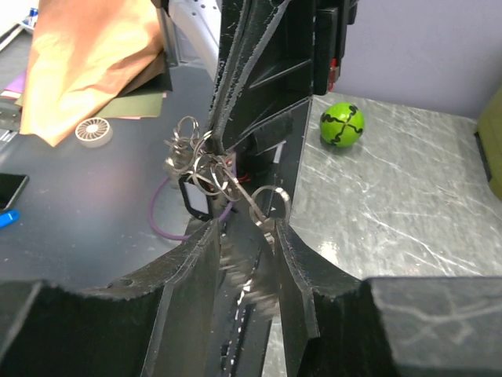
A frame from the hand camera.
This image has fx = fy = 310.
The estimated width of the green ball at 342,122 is 8cm.
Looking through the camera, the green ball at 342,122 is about 54cm away.
